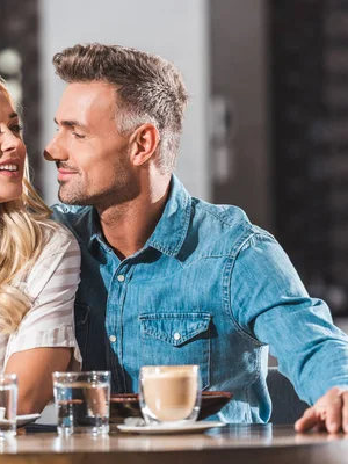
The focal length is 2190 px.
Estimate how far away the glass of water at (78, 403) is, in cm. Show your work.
Endpoints: (81, 371), (81, 433)
Real span ≈ 8.2 cm
Span in the image = 433 − 371 = 62 px
Distance = focal length × real span / span in the image = 2190 × 8.2 / 62 = 289.6 cm
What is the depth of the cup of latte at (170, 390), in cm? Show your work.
Endpoints: (139, 394), (201, 394)
Real span ≈ 8.3 cm
Span in the image = 201 − 139 = 62 px
Distance = focal length × real span / span in the image = 2190 × 8.3 / 62 = 293.2 cm
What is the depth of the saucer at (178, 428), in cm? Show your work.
Endpoints: (117, 428), (226, 425)
Real span ≈ 14.3 cm
Span in the image = √((226 − 117)² + (428 − 425)²) = 109 px
Distance = focal length × real span / span in the image = 2190 × 14.3 / 109 = 287.3 cm
